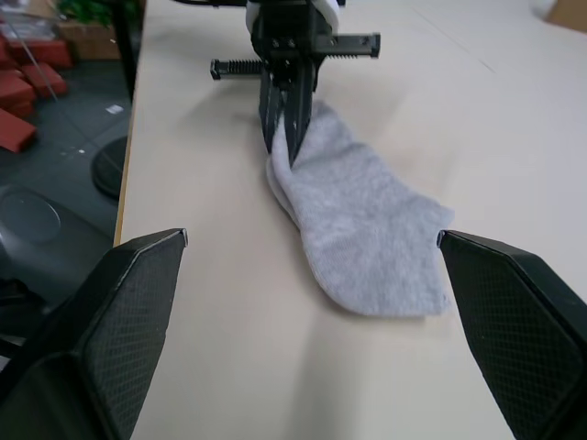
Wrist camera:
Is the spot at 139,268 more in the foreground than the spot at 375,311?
Yes
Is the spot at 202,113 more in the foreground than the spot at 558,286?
No
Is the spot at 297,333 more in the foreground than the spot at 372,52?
Yes
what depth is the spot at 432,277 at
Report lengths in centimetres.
18.8 centimeters
